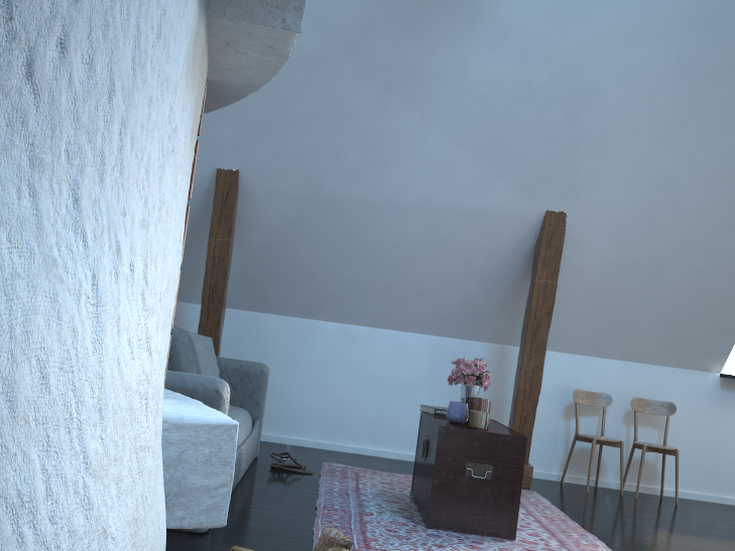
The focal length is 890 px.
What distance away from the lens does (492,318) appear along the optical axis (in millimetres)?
6620

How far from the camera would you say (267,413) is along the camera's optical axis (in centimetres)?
666

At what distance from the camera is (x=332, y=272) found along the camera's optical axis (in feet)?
21.2

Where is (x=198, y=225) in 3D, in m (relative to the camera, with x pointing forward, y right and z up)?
(6.27, -1.20, 0.36)

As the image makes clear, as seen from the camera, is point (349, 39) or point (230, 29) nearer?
point (230, 29)

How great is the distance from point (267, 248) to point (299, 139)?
3.00 ft

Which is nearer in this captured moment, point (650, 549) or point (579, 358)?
point (650, 549)

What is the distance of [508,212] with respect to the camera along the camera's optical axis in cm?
607

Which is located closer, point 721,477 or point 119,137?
point 119,137

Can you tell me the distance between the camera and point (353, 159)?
5895mm

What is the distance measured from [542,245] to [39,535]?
5.47 m

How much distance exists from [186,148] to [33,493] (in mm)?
798

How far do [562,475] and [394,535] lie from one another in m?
3.05

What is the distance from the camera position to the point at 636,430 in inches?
259

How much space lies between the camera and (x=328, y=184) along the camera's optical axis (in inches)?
237

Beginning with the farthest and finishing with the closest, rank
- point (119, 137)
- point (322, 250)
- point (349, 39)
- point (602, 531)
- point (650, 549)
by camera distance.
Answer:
point (322, 250) > point (349, 39) > point (602, 531) > point (650, 549) > point (119, 137)

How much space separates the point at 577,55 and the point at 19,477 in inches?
200

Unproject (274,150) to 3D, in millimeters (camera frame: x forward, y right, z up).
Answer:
(5888, -613, 825)

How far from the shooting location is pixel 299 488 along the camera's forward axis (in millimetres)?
4845

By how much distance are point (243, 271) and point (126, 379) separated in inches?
212

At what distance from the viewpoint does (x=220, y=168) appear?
5.99 meters

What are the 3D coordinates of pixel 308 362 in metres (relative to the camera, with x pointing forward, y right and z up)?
(6.70, -0.45, -0.65)

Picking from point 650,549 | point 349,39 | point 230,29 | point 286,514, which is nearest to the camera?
point 230,29
